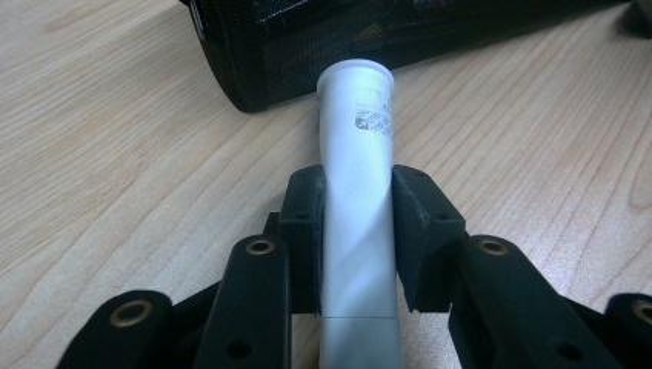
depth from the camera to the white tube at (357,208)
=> Around 8.8cm.
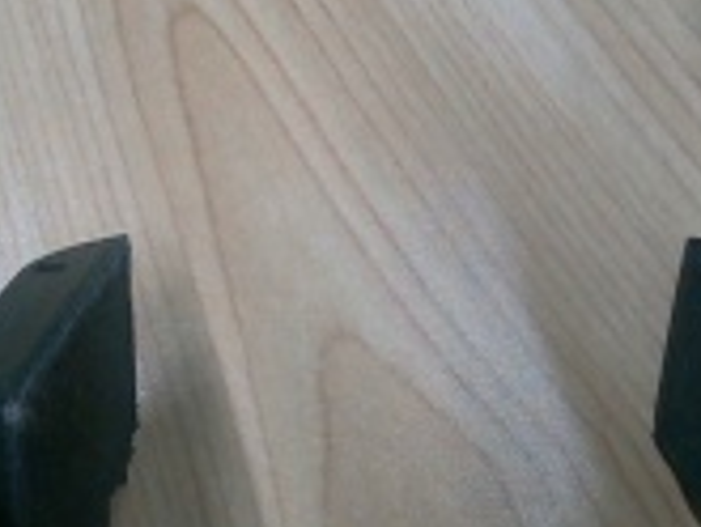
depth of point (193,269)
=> Around 11.8cm.
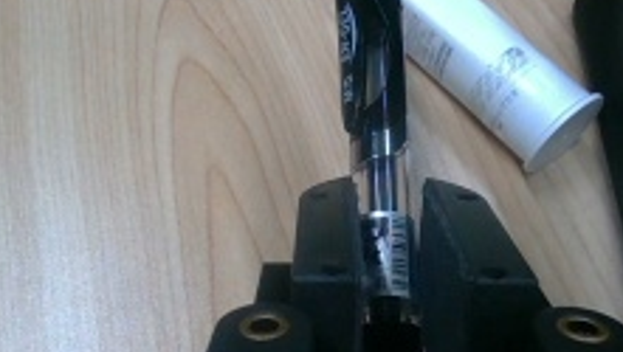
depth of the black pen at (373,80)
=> Around 12.0cm.
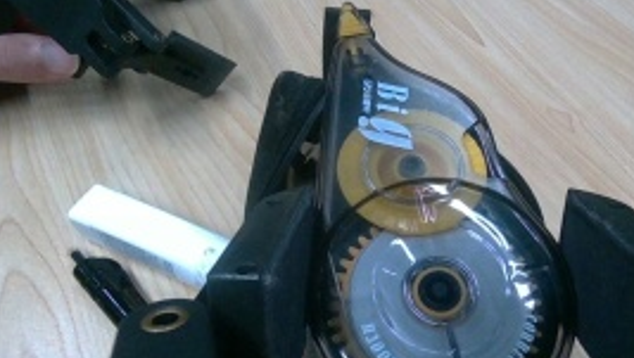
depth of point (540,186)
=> Around 25.3cm.
